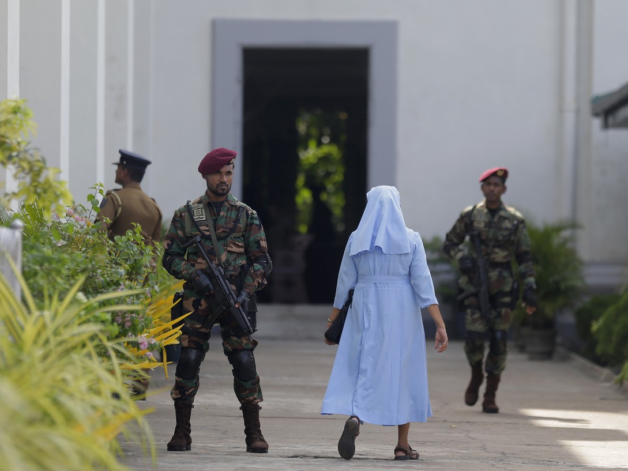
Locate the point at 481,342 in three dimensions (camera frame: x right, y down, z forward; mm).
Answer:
(1429, 908, 15994)

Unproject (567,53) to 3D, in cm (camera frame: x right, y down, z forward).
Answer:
(358, -257, 2658)

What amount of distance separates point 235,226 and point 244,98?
30546mm

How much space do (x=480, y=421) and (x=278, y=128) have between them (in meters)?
30.9

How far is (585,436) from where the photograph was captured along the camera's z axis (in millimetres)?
13905

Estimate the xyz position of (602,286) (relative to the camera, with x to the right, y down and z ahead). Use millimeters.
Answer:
(3966, 705, 25779)

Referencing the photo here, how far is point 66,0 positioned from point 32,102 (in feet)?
3.22

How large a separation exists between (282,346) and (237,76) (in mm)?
4085

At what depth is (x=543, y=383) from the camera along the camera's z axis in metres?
19.7

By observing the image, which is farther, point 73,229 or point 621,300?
point 621,300

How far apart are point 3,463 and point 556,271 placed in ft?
62.5

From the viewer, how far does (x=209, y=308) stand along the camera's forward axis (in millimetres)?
11245

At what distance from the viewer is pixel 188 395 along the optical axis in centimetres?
1118

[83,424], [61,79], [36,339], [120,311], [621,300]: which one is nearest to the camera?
[83,424]

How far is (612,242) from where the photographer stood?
2620cm

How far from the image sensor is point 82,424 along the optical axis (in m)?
6.04

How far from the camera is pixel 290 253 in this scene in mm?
34658

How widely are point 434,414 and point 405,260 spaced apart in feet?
13.9

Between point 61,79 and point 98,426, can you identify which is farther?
point 61,79

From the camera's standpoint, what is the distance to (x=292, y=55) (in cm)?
3328

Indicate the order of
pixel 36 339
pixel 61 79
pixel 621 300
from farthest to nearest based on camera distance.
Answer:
pixel 621 300
pixel 61 79
pixel 36 339

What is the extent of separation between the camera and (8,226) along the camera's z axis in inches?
337

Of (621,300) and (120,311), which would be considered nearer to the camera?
(120,311)
